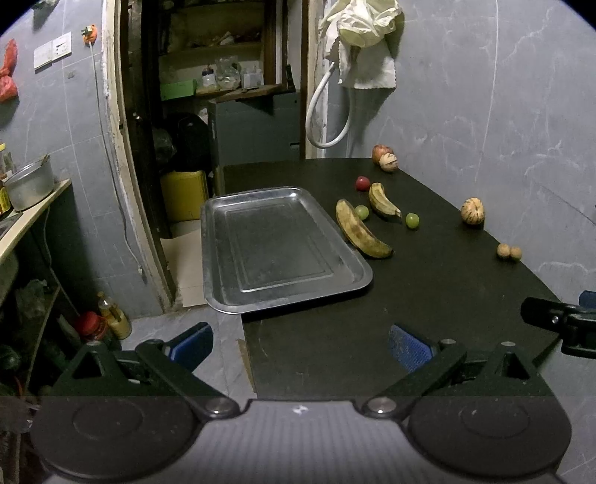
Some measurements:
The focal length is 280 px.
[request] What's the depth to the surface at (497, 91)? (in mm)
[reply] 353 mm
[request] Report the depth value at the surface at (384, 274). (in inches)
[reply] 14.3 in
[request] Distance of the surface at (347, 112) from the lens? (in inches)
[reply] 36.0 in
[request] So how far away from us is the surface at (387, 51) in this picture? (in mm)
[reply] 605 mm
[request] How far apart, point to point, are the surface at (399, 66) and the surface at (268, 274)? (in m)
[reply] 0.684 m
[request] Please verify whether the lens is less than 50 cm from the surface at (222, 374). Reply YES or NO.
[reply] NO
